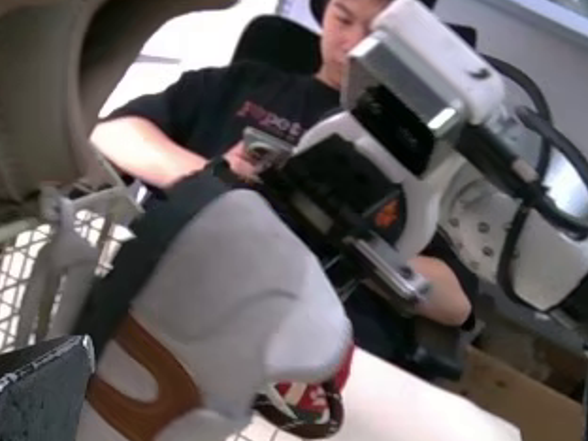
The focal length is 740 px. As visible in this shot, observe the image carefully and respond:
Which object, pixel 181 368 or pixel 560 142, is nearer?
pixel 181 368

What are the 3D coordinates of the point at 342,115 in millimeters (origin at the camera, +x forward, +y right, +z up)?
(289, 18, 39)

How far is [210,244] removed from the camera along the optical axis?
208mm

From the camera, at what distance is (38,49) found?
0.174 meters

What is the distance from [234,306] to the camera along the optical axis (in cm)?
20.7

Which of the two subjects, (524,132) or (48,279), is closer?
(48,279)

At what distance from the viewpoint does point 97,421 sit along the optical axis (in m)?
0.217

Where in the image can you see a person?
(338,59)

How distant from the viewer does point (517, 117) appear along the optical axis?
0.290 meters

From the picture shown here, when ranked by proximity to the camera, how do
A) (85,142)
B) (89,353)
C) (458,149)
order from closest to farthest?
(89,353) < (85,142) < (458,149)

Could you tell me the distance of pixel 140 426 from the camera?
21.5 centimetres

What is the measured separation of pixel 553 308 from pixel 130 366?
0.197m

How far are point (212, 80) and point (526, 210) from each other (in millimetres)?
994

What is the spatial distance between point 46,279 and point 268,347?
0.063 meters

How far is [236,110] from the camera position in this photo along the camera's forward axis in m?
1.212

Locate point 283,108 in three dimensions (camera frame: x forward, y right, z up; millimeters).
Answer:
(1206, -16, 175)

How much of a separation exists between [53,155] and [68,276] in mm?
36

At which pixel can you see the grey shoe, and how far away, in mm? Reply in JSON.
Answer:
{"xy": [212, 325], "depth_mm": 207}

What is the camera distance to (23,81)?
17.5 cm
